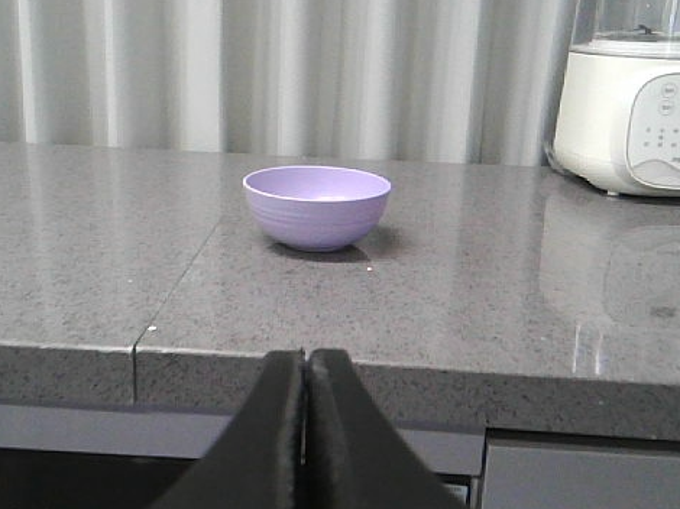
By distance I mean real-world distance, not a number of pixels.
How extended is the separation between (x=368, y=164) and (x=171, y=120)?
0.313 m

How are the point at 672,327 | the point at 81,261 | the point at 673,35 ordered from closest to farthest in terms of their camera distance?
the point at 672,327
the point at 81,261
the point at 673,35

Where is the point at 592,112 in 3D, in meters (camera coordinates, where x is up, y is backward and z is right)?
(0.171, -0.867, 0.300)

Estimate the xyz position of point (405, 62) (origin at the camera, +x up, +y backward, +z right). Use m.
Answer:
(0.276, -1.025, 0.094)

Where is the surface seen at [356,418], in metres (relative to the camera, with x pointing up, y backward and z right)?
(-0.021, -0.094, 0.002)

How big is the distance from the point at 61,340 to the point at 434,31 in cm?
74.3

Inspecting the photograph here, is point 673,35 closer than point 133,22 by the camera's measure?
Yes

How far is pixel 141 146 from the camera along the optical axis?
1.071 meters

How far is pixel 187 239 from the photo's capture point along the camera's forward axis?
2.133ft

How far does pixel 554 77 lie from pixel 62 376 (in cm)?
79.9

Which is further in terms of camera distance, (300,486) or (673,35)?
(673,35)

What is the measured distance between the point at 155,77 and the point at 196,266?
0.565 m

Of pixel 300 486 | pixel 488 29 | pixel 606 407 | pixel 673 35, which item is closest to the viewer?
pixel 300 486

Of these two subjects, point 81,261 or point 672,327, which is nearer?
point 672,327

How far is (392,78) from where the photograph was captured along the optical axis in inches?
39.99

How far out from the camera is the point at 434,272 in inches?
23.60

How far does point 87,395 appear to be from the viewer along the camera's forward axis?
45.9 cm

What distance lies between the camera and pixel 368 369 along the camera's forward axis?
0.446 meters

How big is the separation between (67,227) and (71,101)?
0.475m

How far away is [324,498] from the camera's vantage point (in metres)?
0.090

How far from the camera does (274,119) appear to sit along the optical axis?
1.052m

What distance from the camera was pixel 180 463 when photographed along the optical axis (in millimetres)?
479
